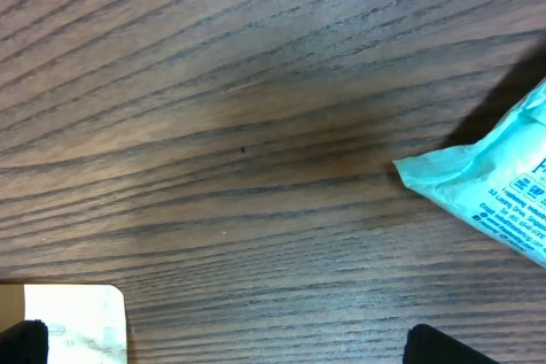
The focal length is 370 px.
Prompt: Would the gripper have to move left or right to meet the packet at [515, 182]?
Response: Right.

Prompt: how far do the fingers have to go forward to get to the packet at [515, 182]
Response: 0.013 meters.

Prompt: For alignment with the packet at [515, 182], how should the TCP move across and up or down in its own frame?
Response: 0.071 meters right, then 0.039 meters up.

